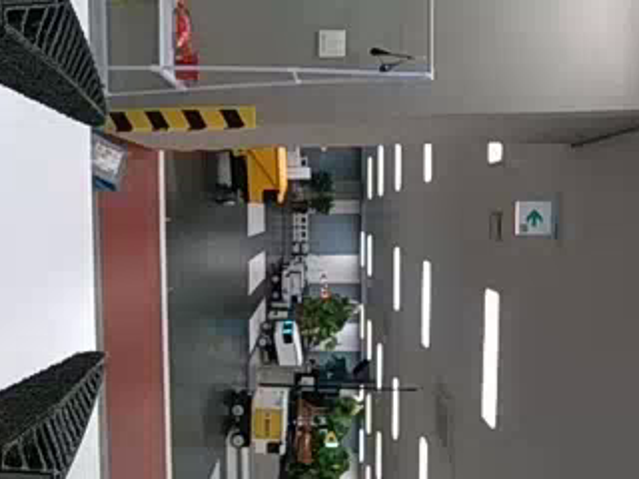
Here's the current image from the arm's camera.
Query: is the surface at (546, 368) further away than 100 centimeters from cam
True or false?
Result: true
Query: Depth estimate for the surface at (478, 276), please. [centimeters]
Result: Depth: 450.0 centimeters.
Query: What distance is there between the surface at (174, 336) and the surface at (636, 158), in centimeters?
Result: They're about 318.1 centimeters apart.
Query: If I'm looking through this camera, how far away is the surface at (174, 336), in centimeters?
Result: 338.3 centimeters or so.
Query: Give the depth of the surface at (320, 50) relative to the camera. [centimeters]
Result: The depth is 200.8 centimeters.
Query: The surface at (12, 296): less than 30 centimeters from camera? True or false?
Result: false
